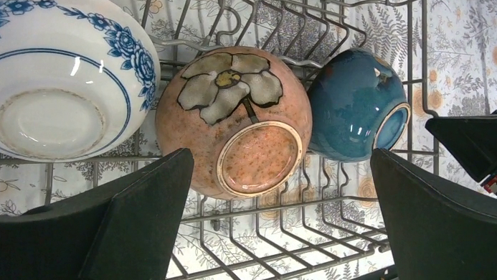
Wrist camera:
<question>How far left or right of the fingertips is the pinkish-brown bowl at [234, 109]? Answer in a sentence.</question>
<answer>The left-right offset of the pinkish-brown bowl at [234, 109] with respect to the end effector is 1.3 inches left.</answer>
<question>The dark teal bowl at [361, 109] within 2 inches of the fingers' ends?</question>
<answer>No</answer>
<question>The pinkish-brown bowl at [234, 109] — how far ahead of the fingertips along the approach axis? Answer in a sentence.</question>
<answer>Along where the gripper points, the separation between its tips and the pinkish-brown bowl at [234, 109] is 2.0 inches.</answer>
